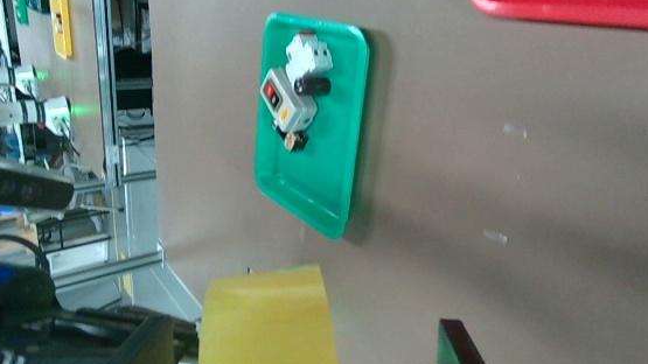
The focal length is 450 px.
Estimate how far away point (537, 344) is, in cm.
51.1
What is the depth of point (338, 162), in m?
0.731
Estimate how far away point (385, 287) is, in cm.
69.3
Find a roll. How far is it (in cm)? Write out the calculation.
Location: (270, 356)
Edge pixels: (199, 354), (336, 354)
Apparent size = 336 - 199 = 137 px
True size ~ 5.3 cm
Distance = focal length * true size / apparent size = 450 * 5.3 / 137 = 17.4 cm
